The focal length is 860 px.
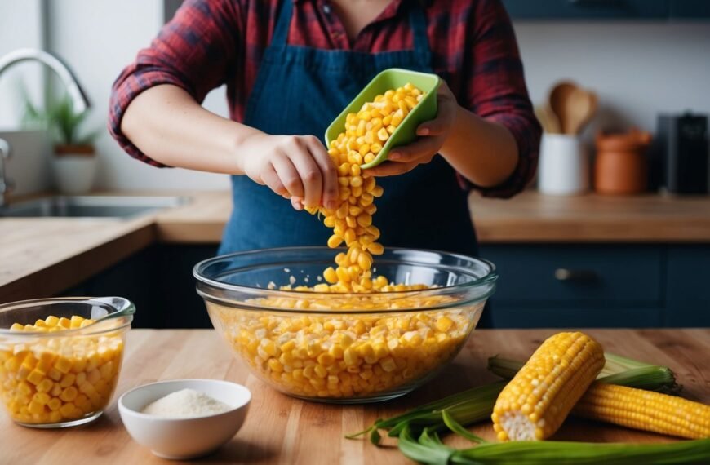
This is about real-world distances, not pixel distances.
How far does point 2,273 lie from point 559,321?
1.51 metres

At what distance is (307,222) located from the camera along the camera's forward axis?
67.0 inches

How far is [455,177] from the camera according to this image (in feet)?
5.82

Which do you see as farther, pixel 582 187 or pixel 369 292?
pixel 582 187

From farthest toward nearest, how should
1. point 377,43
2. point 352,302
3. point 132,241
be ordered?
point 132,241
point 377,43
point 352,302

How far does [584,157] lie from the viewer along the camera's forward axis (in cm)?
297

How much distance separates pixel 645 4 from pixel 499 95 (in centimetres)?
130

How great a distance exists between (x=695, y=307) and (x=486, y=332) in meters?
1.27

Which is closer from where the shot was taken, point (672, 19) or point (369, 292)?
point (369, 292)

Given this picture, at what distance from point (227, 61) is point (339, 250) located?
22.5 inches

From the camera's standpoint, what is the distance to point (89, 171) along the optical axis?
3002 millimetres

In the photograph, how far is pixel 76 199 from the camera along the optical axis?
2852 millimetres

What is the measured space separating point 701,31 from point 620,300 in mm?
1245

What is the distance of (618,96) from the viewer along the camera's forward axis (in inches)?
123

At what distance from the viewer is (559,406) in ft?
2.98

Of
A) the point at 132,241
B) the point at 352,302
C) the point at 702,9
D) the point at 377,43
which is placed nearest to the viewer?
the point at 352,302

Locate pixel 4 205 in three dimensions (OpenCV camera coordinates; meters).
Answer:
(-1.03, -0.08, 2.52)

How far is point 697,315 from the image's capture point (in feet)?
7.92

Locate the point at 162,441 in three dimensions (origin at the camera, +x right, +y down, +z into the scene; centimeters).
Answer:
(-19, 21, 85)

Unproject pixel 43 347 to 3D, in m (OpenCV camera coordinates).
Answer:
(-0.34, 0.13, 0.94)

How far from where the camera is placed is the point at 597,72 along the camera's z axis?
3.09 m

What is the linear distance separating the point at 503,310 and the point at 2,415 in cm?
163
